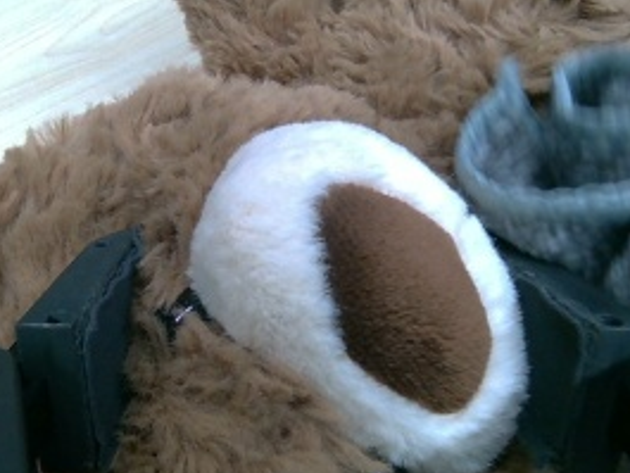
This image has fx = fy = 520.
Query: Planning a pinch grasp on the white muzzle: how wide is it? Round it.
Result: ~4 centimetres
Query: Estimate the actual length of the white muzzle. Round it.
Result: ~6 centimetres
